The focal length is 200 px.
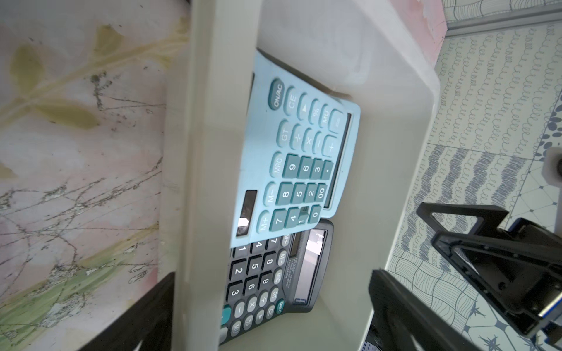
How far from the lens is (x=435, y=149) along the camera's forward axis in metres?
0.653

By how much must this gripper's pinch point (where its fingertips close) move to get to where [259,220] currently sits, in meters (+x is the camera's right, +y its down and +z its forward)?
(-0.014, -0.014, 0.057)

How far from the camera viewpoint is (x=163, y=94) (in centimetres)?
16.3

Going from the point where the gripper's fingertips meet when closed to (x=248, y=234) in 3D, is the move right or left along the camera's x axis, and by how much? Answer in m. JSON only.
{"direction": "left", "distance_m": 0.022}

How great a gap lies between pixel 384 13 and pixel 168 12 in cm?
15.5

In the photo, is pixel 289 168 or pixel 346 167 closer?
pixel 289 168

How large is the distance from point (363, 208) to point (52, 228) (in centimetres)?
26.9

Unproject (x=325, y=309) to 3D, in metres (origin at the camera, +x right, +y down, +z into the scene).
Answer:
(0.063, 0.167, 0.254)

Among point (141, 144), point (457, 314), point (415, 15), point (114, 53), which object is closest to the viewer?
point (114, 53)

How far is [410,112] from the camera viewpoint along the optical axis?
18.4cm

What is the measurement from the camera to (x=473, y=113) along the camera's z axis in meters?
0.594

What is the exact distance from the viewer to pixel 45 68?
120 millimetres

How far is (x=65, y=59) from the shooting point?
124 millimetres

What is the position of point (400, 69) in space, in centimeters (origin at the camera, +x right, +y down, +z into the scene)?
(7.8, -6.0, 12.5)

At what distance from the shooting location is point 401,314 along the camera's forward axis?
77 millimetres

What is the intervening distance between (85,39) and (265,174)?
14.3 centimetres

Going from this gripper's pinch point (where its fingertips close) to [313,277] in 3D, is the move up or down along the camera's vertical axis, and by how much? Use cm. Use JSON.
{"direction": "down", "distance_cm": 7.1}

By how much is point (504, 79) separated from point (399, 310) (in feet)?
2.665

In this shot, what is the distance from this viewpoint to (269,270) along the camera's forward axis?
204 mm

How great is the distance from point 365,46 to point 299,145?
7.5cm

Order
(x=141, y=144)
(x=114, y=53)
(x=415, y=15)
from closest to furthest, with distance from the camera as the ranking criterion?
1. (x=114, y=53)
2. (x=141, y=144)
3. (x=415, y=15)

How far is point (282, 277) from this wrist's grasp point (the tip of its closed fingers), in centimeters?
13.8

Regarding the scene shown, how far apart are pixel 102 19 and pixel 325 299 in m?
0.335

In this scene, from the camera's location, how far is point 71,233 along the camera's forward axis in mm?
147

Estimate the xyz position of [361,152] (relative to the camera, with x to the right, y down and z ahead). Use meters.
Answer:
(0.095, -0.020, 0.221)

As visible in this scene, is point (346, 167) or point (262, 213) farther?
point (346, 167)

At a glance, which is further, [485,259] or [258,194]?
[485,259]
